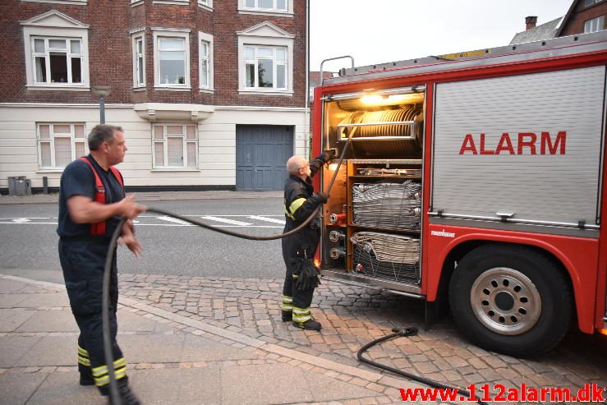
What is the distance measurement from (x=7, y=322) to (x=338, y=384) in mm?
3607

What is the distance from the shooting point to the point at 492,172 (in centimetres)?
451

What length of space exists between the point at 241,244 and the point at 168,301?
4.04 metres

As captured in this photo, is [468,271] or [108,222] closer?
[108,222]

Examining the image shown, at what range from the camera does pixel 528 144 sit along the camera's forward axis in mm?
4293

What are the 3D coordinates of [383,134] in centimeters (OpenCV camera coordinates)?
(89, -75, 562)

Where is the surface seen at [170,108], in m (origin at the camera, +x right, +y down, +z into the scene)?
(-5.59, -3.94, 21.42)

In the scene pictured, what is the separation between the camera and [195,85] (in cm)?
2170

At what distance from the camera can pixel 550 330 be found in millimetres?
4305

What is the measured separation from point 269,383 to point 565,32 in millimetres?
44922

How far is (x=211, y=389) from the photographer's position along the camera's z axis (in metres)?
3.87

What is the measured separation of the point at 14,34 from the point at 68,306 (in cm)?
1998

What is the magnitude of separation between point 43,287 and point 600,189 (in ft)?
21.1

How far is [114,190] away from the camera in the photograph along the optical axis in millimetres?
3836

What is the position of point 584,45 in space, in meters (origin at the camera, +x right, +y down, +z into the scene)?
(2.17, -1.21, 3.94)

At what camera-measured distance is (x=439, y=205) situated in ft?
15.9

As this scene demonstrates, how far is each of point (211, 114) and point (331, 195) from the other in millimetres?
17646

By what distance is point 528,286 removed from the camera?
4.39 meters

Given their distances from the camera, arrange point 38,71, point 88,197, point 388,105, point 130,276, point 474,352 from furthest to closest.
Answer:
point 38,71 > point 130,276 > point 388,105 > point 474,352 > point 88,197

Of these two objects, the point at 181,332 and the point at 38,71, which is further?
the point at 38,71

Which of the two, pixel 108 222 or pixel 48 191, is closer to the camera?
pixel 108 222

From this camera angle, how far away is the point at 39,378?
13.2ft

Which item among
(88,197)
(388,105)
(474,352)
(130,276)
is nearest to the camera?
(88,197)
